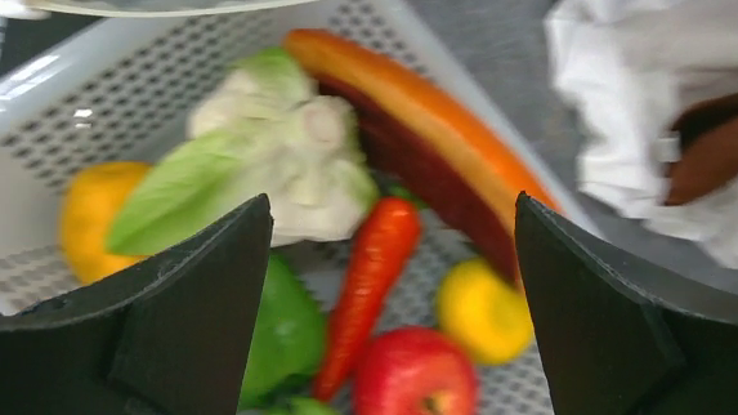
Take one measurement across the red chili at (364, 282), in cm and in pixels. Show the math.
Real size ≈ 13.3 cm
Edge pixels: (313, 384), (406, 200)
Apparent size = sqrt((406 - 313)^2 + (384 - 200)^2) = 206 px
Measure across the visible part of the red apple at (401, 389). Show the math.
Real size ≈ 7.7 cm
Edge pixels: (353, 389), (478, 389)
Apparent size = 478 - 353 = 125 px
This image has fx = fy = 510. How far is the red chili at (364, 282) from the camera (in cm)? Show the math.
Depth = focal length * real size / apparent size = 510 * 13.3 / 206 = 32.9 cm
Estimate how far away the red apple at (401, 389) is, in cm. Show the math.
Depth = focal length * real size / apparent size = 510 * 7.7 / 125 = 31.4 cm
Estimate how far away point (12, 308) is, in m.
0.21
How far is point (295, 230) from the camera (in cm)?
28.4
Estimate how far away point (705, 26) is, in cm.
52.5
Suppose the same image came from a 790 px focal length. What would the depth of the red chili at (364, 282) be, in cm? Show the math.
Depth = focal length * real size / apparent size = 790 * 13.3 / 206 = 51.0 cm
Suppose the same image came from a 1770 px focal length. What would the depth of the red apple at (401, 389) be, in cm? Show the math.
Depth = focal length * real size / apparent size = 1770 * 7.7 / 125 = 109.0 cm
